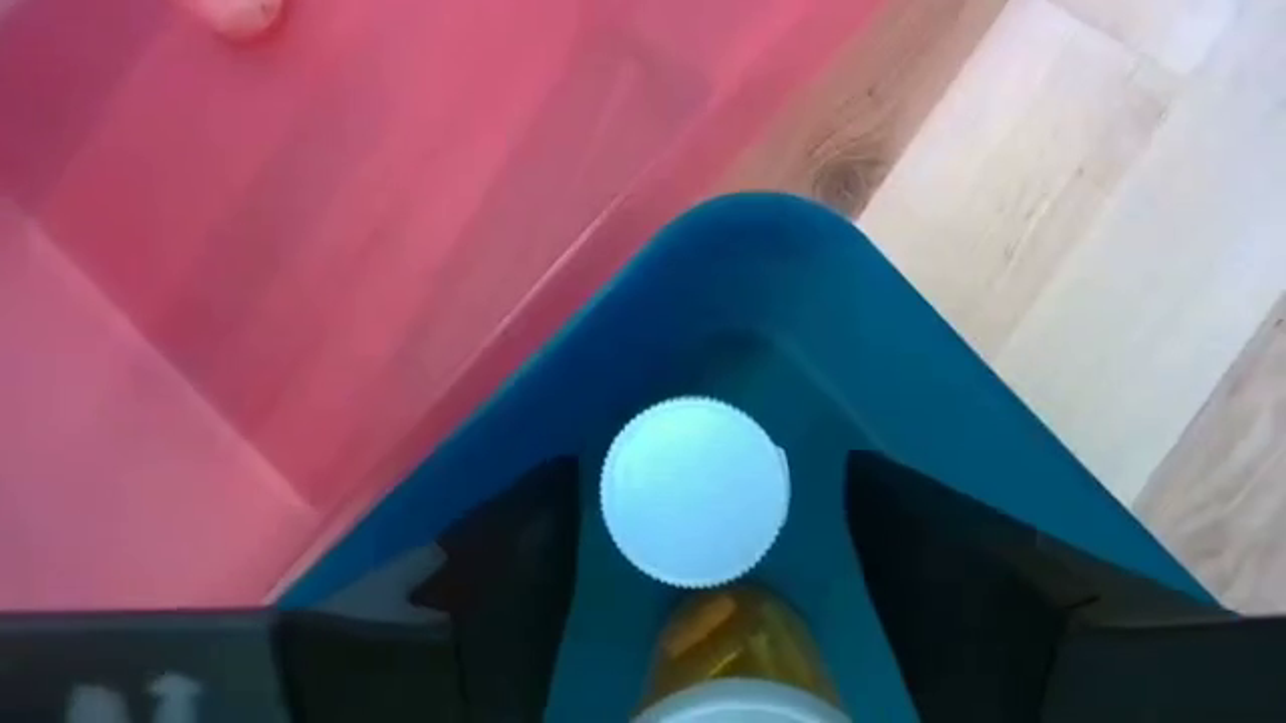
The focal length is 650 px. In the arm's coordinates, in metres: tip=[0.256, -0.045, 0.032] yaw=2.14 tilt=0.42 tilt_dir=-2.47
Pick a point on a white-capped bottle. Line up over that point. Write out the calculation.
White-capped bottle: at (694, 493)
Spot straight below the gripper: (708, 481)
Offset right in the picture ≈ -0.003 m
Offset up in the picture ≈ 0.001 m
Picture right, in the arm's axes = (cos(yaw), sin(yaw)) = (cos(2.14), sin(2.14)) = (-0.539, 0.842)
Picture up, in the arm's axes = (-sin(yaw), cos(yaw)) = (-0.842, -0.539)
Move = offset right × picture right + offset up × picture up = -0.003 × (-0.539, 0.842) + 0.001 × (-0.842, -0.539) = (0.001, -0.003) m
Target = tip + move = (0.256, -0.045) + (0.001, -0.003) = (0.257, -0.048) m
Distance to move = √(0.001² + (-0.003)²) = 0.003 m
Lined up already (within 0.02 m)? 0.003 < 0.02, so yes
